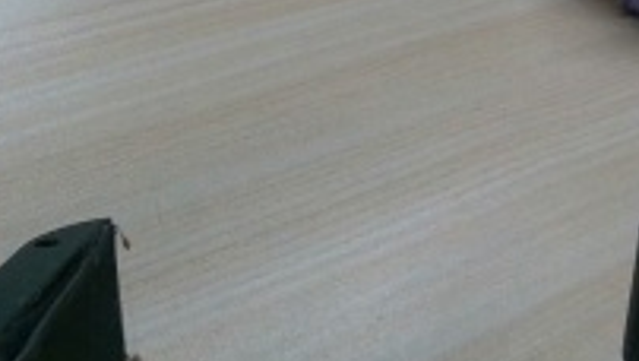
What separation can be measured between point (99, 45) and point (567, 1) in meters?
0.144

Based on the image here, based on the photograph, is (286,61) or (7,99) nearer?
(7,99)

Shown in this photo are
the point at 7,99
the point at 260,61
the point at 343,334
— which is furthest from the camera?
the point at 260,61

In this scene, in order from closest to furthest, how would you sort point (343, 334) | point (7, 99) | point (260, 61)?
point (343, 334) < point (7, 99) < point (260, 61)

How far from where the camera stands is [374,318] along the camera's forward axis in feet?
0.468

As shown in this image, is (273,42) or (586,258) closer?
(586,258)

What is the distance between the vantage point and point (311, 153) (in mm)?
166

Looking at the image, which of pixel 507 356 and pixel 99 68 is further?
pixel 99 68

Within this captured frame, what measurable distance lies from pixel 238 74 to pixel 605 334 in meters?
0.107

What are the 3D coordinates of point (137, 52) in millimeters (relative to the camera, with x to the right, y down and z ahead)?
(-46, -32, 176)

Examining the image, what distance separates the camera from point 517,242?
0.161 m

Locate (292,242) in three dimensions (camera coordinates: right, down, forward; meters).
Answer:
(-0.006, 0.014, 0.150)

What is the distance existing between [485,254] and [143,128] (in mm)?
85

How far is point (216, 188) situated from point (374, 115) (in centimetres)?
4.7

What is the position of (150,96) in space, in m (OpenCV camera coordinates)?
(-0.041, -0.020, 0.168)

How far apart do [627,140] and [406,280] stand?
0.082 meters

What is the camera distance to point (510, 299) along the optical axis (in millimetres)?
151

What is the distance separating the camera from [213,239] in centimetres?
14.7

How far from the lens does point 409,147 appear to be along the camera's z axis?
172mm

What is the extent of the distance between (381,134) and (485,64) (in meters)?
0.044

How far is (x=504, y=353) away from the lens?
0.143m

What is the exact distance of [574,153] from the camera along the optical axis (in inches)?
7.13

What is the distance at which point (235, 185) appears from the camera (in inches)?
6.16
